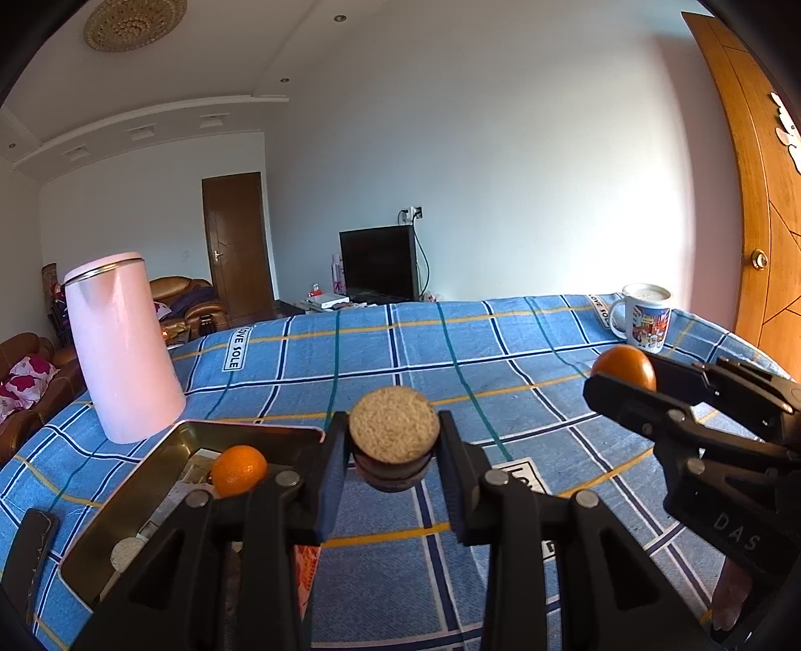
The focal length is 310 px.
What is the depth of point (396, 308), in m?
0.467
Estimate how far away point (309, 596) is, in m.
0.128
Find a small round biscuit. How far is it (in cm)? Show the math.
Position in the image: (393, 423)
Edge pixels: (355, 443), (433, 407)
Span in pixels = sqrt((433 - 355)^2 + (443 - 407)^2) = 86 px
True span: about 3.1 cm
Depth = focal length * true span / span in pixels = 310 * 3.1 / 86 = 11.2 cm
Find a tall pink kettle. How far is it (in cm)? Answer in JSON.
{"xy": [156, 398], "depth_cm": 28.5}
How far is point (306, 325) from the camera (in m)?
0.446
